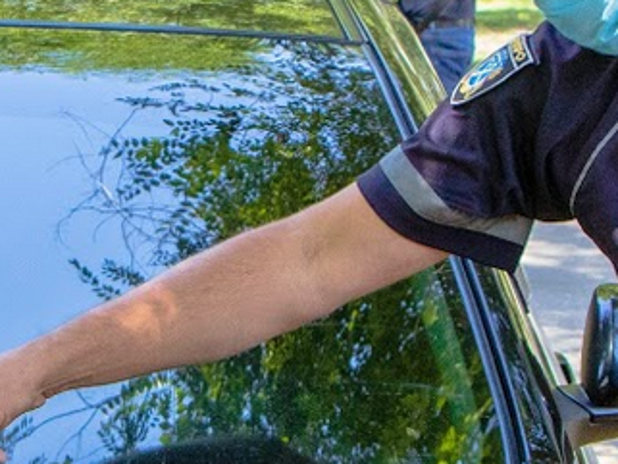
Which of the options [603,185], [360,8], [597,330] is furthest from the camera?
[360,8]

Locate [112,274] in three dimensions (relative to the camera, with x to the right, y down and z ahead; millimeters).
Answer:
(-253, 55, 2427)

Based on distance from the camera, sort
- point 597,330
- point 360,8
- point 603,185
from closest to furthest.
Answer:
point 603,185, point 597,330, point 360,8

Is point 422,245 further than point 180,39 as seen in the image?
No

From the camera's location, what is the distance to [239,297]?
7.24ft

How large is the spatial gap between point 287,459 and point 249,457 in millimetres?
47

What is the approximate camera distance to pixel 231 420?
2.35m

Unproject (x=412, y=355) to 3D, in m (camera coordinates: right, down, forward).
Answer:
(0.14, 0.16, 2.43)

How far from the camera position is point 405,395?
2.39m

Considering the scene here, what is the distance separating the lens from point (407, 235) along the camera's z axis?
2185 millimetres

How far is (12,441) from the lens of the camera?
2293mm

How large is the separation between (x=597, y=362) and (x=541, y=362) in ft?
0.58

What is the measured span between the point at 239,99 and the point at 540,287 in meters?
4.99

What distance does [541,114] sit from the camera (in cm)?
213

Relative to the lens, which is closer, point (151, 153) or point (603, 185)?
point (603, 185)

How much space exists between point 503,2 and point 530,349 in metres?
17.2

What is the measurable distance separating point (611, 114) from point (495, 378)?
0.47m

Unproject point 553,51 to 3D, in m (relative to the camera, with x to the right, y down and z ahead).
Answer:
(0.28, -0.21, 2.14)

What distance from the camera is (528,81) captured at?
215 centimetres

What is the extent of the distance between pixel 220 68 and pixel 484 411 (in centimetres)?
71

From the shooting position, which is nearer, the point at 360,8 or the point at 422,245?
the point at 422,245

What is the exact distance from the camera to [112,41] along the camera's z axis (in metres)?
2.82

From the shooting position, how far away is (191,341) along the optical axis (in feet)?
7.19
